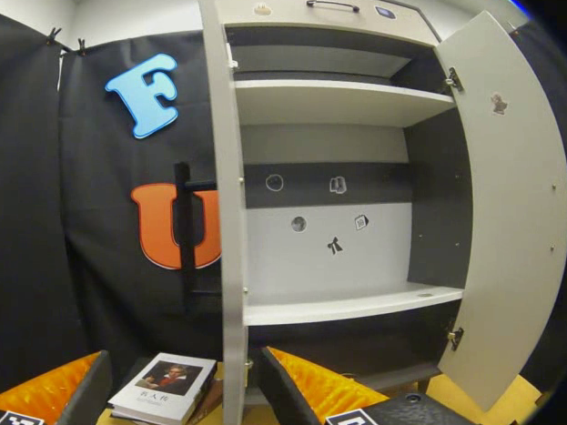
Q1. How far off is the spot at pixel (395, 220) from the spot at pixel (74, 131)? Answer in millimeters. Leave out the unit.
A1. 1001

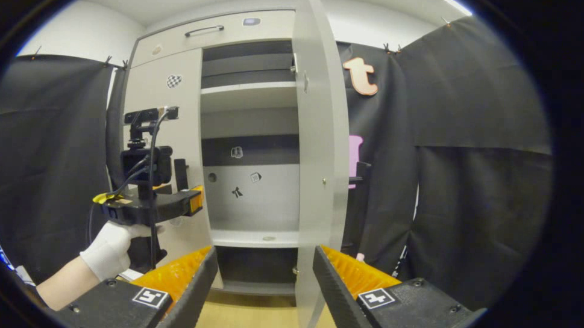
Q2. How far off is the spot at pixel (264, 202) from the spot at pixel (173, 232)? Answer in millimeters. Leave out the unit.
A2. 433

